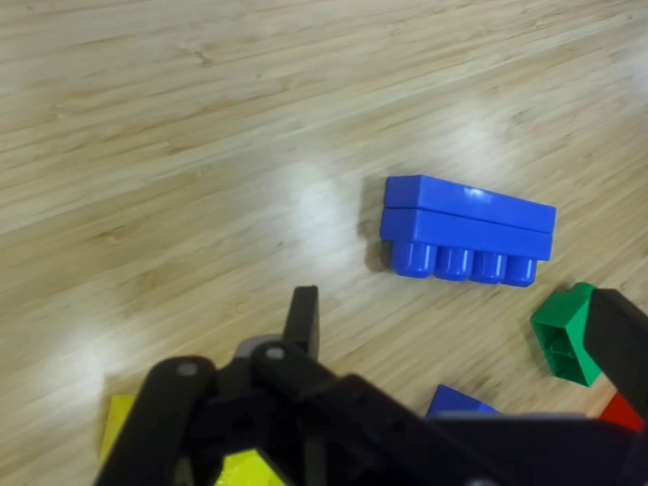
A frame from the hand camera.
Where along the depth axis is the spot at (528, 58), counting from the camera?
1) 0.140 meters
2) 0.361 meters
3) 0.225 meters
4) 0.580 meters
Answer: 2) 0.361 meters
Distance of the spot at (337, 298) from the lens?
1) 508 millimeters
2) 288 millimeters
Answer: 2) 288 millimeters
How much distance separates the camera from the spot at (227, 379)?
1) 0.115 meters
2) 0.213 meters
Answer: 1) 0.115 meters
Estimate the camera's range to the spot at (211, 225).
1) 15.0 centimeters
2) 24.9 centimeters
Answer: 2) 24.9 centimeters
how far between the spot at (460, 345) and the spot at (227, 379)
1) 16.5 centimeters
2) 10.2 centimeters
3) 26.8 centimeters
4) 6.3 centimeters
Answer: 3) 26.8 centimeters
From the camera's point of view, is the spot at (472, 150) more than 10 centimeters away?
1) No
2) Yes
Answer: 2) Yes
